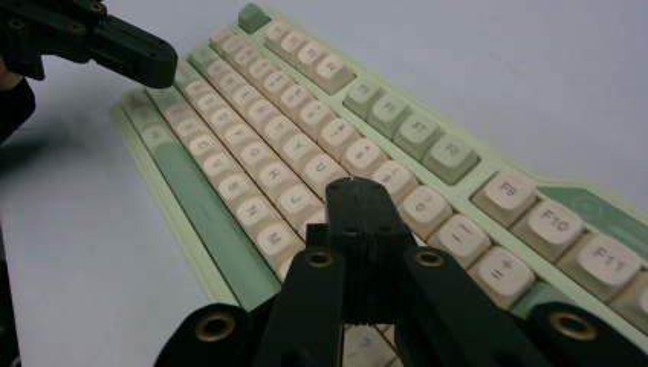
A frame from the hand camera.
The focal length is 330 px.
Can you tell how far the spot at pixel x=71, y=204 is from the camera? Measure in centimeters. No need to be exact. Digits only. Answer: 22
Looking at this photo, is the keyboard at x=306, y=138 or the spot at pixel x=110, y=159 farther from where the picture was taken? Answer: spot at pixel x=110, y=159
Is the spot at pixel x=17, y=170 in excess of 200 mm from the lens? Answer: Yes
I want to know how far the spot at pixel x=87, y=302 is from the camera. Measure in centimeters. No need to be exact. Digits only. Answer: 18
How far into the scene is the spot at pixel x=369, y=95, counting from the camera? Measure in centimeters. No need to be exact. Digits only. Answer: 17
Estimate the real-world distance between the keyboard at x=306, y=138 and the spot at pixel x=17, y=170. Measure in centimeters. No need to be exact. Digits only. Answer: 23
